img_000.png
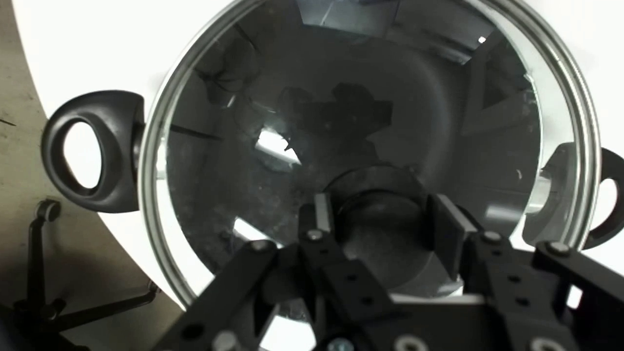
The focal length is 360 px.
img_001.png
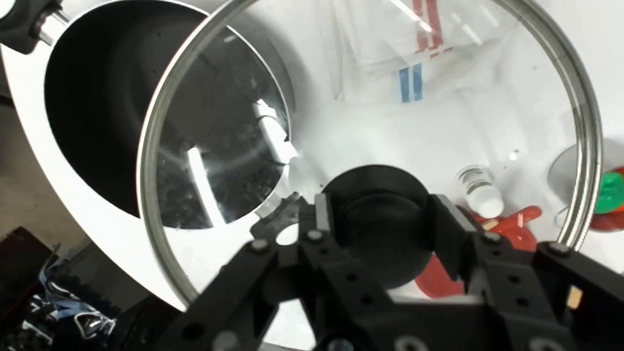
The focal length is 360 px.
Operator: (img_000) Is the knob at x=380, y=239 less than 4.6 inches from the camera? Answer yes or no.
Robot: no
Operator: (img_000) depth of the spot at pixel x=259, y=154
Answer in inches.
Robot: I'd say 8.3 inches.
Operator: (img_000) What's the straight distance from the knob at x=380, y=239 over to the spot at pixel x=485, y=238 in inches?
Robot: approx 1.7 inches
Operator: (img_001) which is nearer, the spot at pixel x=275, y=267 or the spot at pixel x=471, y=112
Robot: The spot at pixel x=275, y=267 is in front.
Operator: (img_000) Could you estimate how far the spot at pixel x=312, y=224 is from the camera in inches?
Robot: It's about 5.5 inches away.
